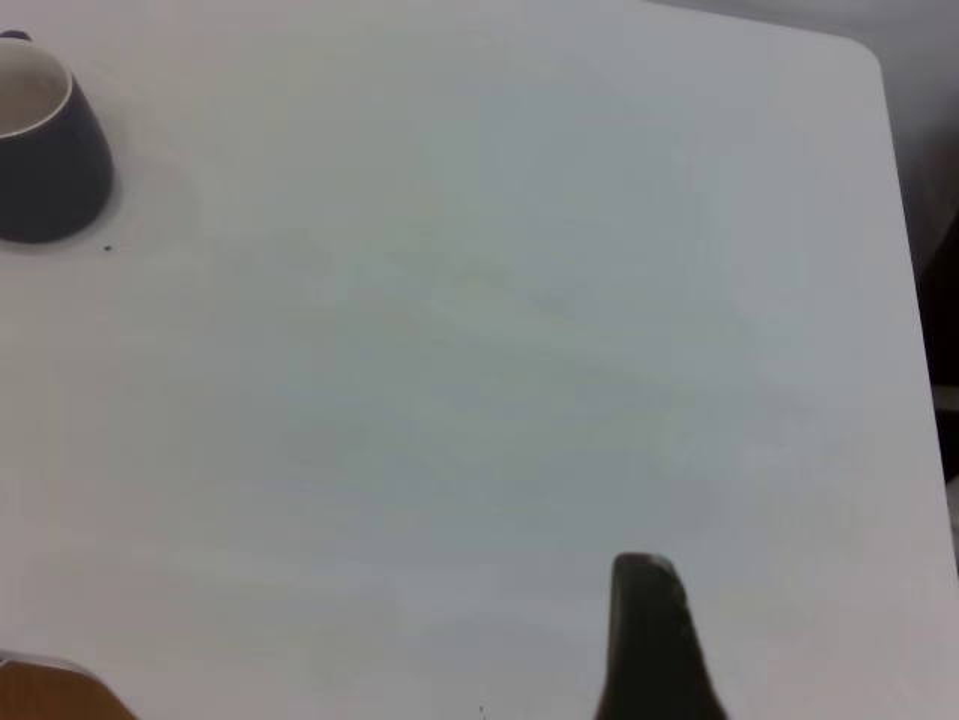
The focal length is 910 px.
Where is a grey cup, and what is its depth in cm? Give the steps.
Pixel: (45, 143)
Edge pixels: (56, 59), (56, 240)
Size in the image = 240 − 59 = 181 px
Physical size ≈ 10.4 cm
Depth = focal length × physical size ÷ size in the image = 910 × 10.4 ÷ 181 = 52.3 cm
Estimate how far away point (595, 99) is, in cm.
64.6
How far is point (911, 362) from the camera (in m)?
0.567
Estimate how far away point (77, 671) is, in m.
0.434
